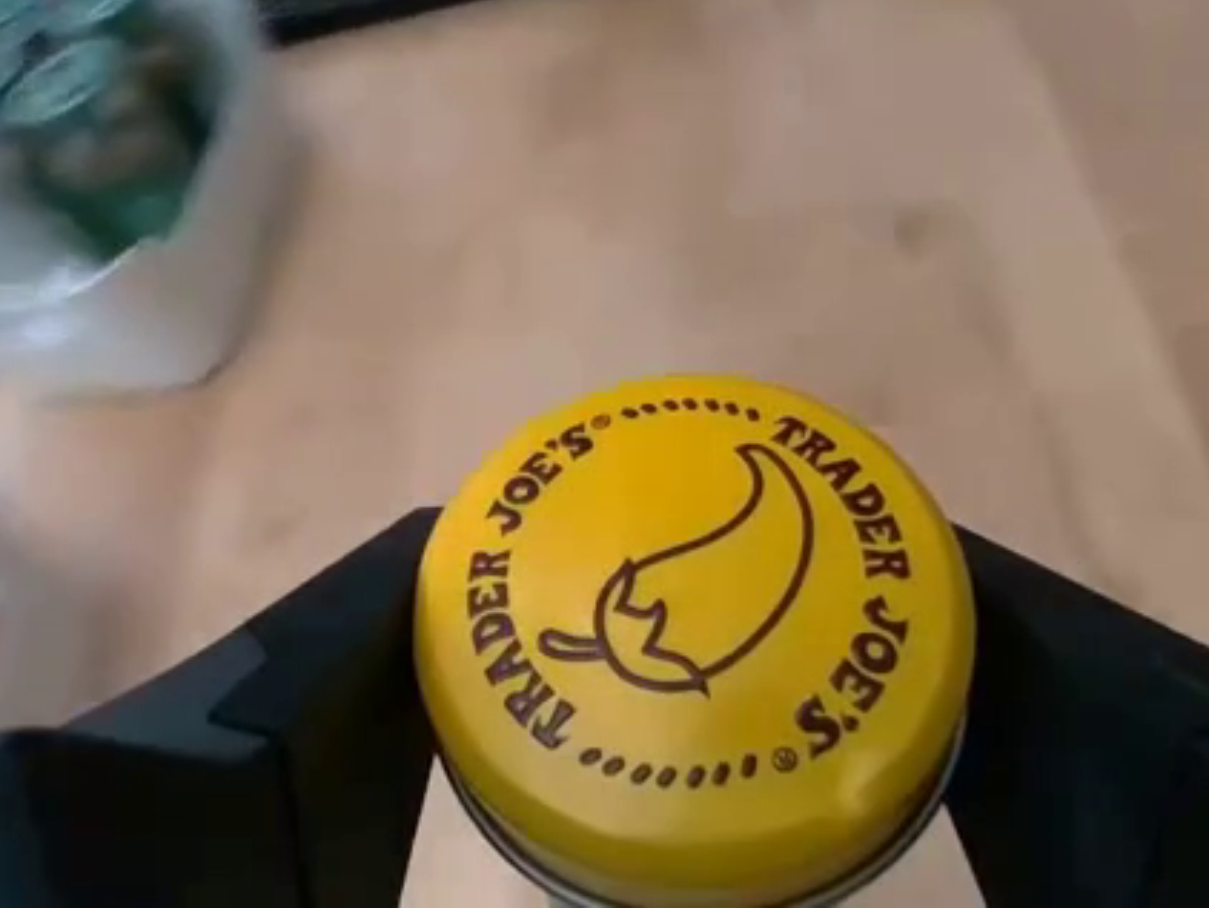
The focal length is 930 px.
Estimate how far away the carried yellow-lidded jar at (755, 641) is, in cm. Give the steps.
True size ≈ 4.5 cm
Edges: (416, 641), (972, 641)
Size in the image = 972 − 416 = 556 px
Distance = focal length × true size ÷ size in the image = 930 × 4.5 ÷ 556 = 7.5 cm
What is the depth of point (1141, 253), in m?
0.342
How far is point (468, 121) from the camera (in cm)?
47.6
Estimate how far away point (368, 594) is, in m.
0.081
